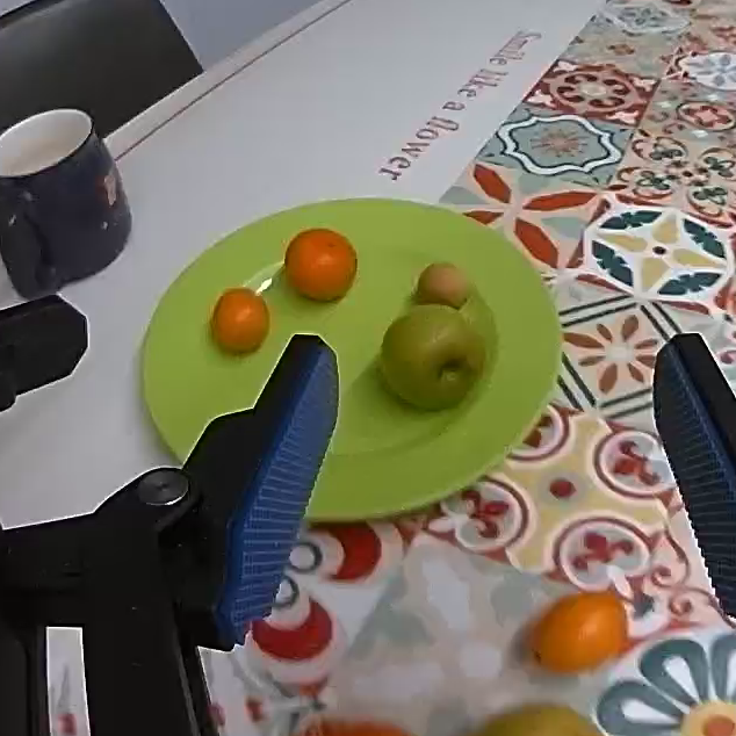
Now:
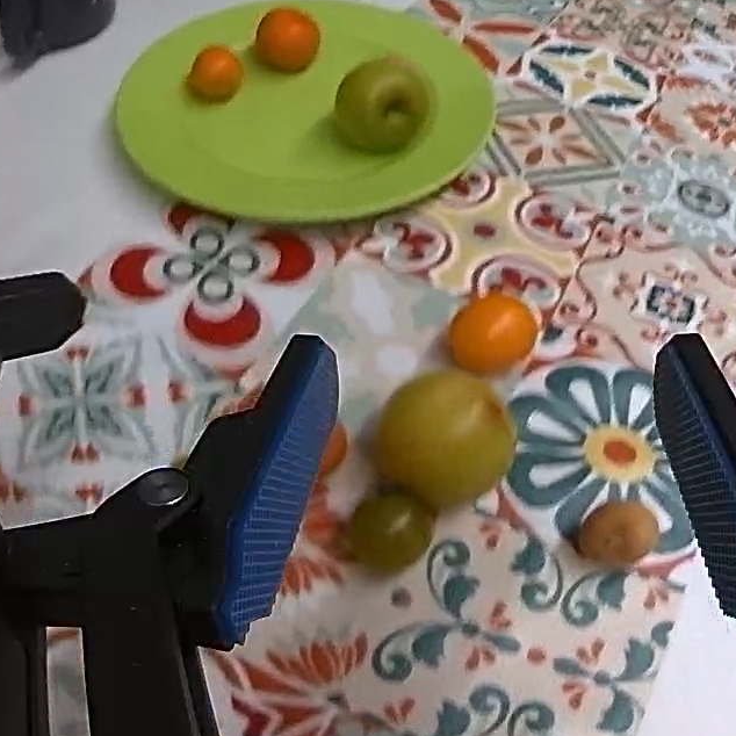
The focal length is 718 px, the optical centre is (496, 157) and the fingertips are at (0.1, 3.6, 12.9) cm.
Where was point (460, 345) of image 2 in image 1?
[547, 651]
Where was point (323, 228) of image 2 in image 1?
[387, 518]
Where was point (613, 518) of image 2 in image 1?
out of view
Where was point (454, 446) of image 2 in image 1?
out of view
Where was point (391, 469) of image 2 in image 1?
out of view
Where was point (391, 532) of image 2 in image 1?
out of view
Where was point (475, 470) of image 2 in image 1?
out of view
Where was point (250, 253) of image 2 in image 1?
[310, 546]
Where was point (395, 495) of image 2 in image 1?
out of view
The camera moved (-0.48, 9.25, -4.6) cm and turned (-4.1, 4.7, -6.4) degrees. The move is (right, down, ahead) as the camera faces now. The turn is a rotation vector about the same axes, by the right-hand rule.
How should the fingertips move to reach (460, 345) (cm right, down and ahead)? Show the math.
Same point in image 1: (547, 651)
Lens distortion: too large to triangulate
Depth ≈ 27.7 cm
Right of the camera = (x - centre x) * depth / focal length = (460 - 496) * 27.7 / 718 = -1.4 cm
Down from the camera = (y - centre y) * depth / focal length = (345 - 157) * 27.7 / 718 = 7.3 cm
From the fingertips = (right, down, depth) - fingertips = (-1.4, 7.3, 27.7) - (0.1, 3.6, 12.9) = (-1.5, 3.7, 14.8) cm
Between the fingers? no
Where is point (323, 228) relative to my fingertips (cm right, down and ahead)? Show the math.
Same point in image 1: (387, 518)
Lens distortion: too large to triangulate
Depth ≈ 34.1 cm
Right of the camera ≈ -8.4 cm
Down from the camera ≈ 3.4 cm
From the fingertips = (right, down, depth) - fingertips = (-8.4, 3.4, 34.1) - (0.1, 3.6, 12.9) = (-8.5, -0.2, 21.2) cm
Between the fingers? no
